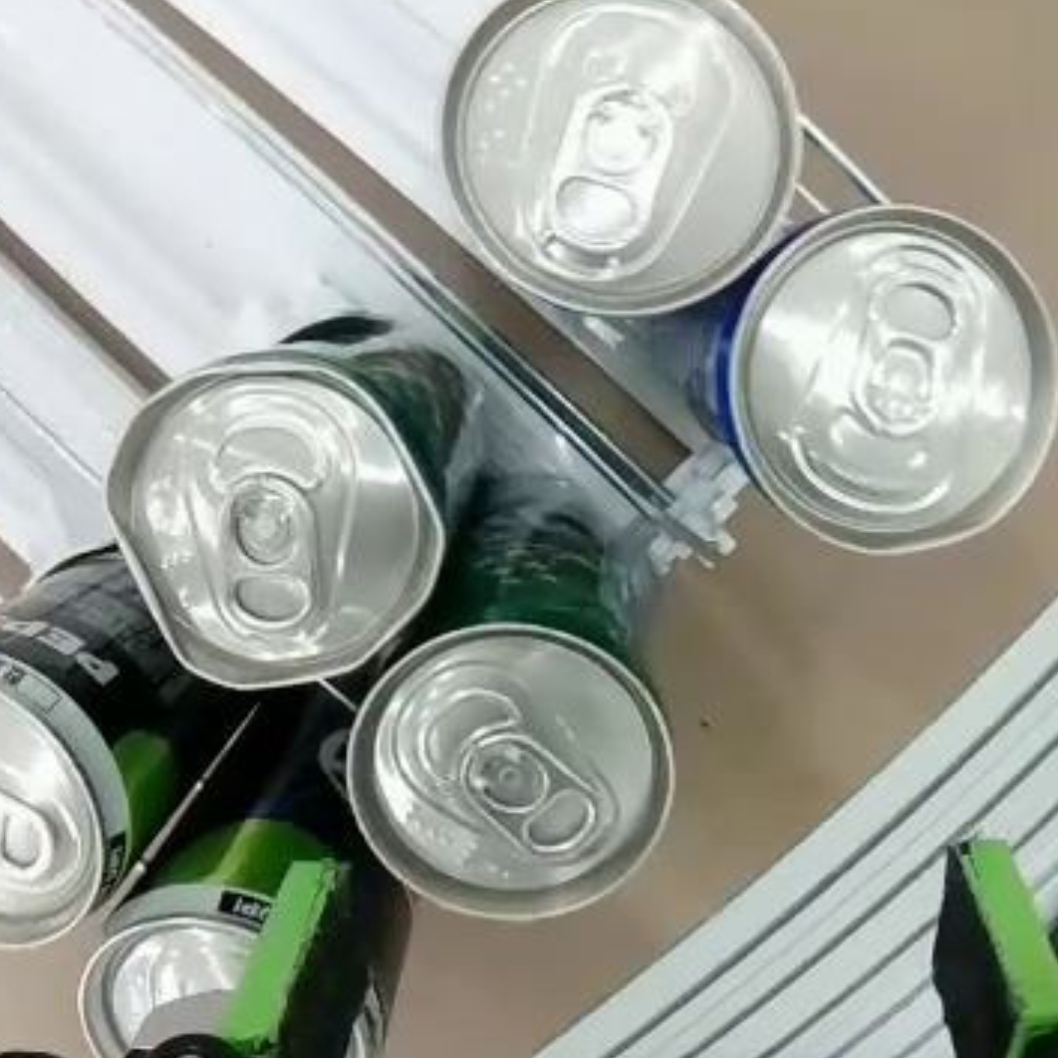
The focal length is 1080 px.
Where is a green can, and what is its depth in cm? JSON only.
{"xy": [515, 775], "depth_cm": 16.6}
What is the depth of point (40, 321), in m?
0.289
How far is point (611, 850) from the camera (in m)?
0.170
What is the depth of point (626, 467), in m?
0.291
